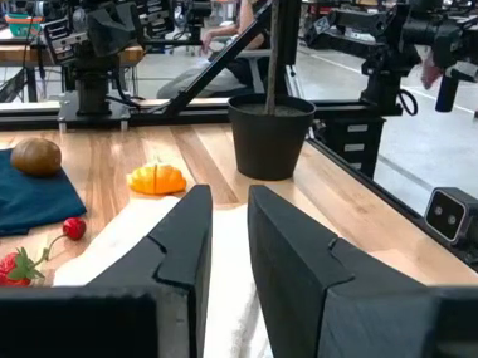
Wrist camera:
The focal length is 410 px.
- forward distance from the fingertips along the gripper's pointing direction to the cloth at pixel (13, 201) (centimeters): 30.8
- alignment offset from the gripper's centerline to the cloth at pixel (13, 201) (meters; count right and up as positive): -0.221, -0.171
